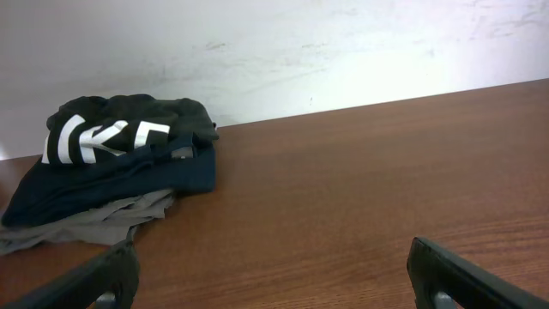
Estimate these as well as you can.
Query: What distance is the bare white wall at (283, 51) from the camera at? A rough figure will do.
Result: Roughly 560mm
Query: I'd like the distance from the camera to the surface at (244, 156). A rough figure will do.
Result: Roughly 498mm
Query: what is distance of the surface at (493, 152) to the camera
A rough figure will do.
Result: Roughly 422mm
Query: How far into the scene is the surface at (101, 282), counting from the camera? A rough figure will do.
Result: Roughly 75mm
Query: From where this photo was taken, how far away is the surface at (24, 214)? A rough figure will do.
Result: Roughly 337mm
